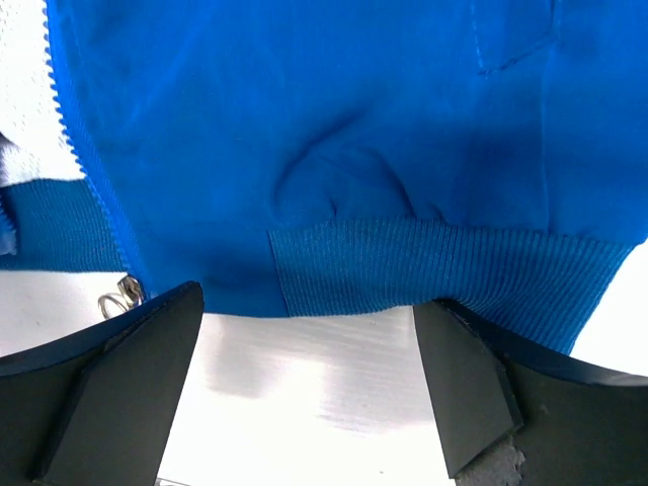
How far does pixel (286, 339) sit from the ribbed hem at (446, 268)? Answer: 3.0 in
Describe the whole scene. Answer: A blue garment with a zip and a ribbed lower band is spread over a shiny, pale surface, and some white lining shows at the left. Two dark gripper fingers reach in from the bottom corners, and the one on the right is touching or close to the band.
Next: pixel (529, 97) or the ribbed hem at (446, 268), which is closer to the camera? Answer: pixel (529, 97)
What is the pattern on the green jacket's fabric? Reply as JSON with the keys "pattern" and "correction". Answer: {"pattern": "none, it is plain", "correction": "the jacket is blue, not green"}
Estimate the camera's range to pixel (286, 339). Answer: 6.5 in
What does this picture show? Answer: It shows the lower part of a blue zip-up jacket lying on a pale surface, with two dark gripper fingers in front of it.
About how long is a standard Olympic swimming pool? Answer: An Olympic swimming pool is 50 metres long.
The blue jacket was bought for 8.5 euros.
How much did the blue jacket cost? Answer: 8.5 euros
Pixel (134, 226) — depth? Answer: 5.8 in
